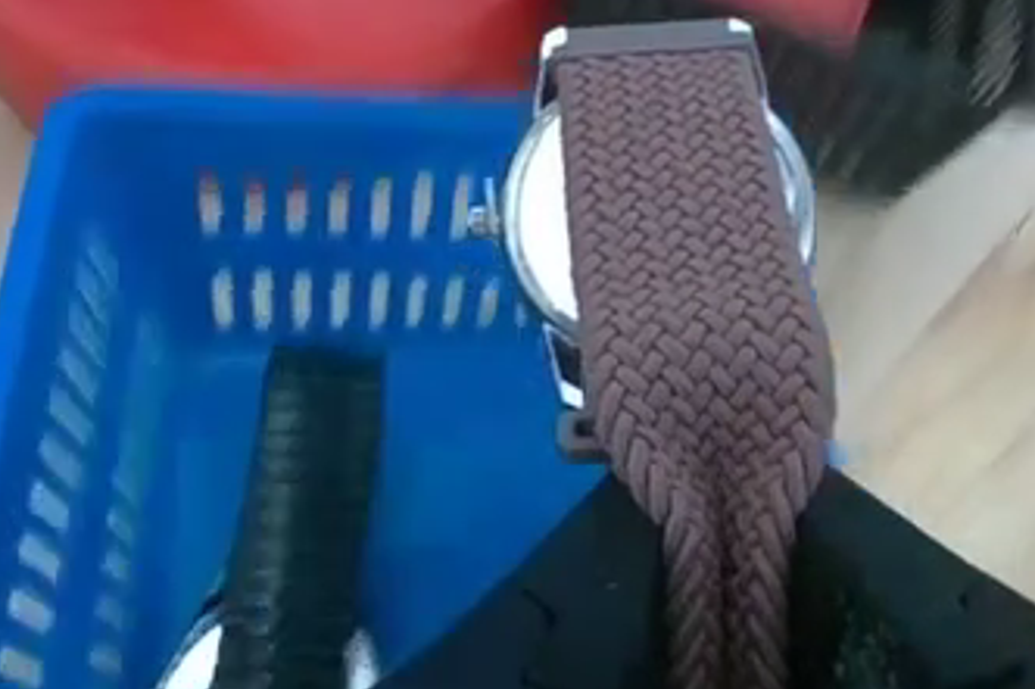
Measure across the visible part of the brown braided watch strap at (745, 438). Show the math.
Physical span ≈ 2.0 cm
Edges: (607, 454), (830, 429)
Span in the image = √((830 − 607)² + (454 − 429)²) = 224 px
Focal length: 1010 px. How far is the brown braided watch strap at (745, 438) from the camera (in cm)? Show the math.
Depth = focal length × physical span ÷ span in the image = 1010 × 2.0 ÷ 224 = 9.0 cm
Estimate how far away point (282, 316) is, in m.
0.19
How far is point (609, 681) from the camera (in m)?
0.06
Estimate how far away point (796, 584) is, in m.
0.08
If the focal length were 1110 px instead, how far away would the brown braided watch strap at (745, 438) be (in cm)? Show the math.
Depth = focal length × physical span ÷ span in the image = 1110 × 2.0 ÷ 224 = 9.9 cm
